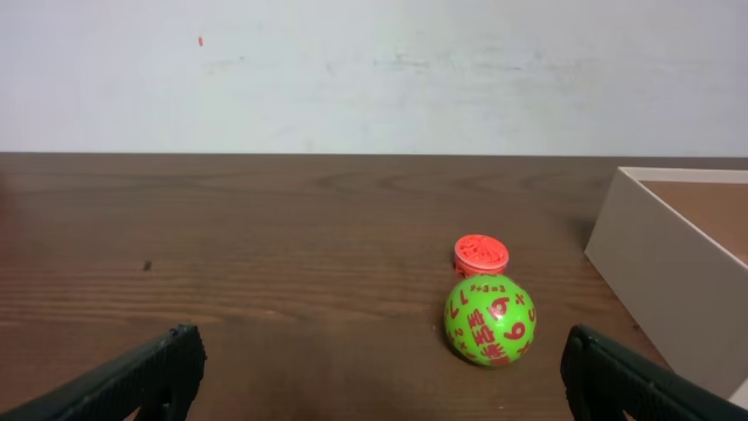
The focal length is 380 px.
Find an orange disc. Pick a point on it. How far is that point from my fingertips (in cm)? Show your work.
Where the fingertips would meet: pixel (373, 345), depth ≈ 9.5 cm
Orange disc: pixel (482, 253), depth ≈ 36.7 cm
Forward = object depth − fingertip depth = 36.7 − 9.5 = 27.2 cm
Right of the fingertips ≈ 10.2 cm
Down from the fingertips ≈ 0.7 cm
Distance = √(forward² + right² + down²) = √(27.2² + 10.2² + 0.7²) = 29.1 cm
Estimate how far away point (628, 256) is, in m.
0.338
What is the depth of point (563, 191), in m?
0.529
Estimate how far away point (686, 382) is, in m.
0.065
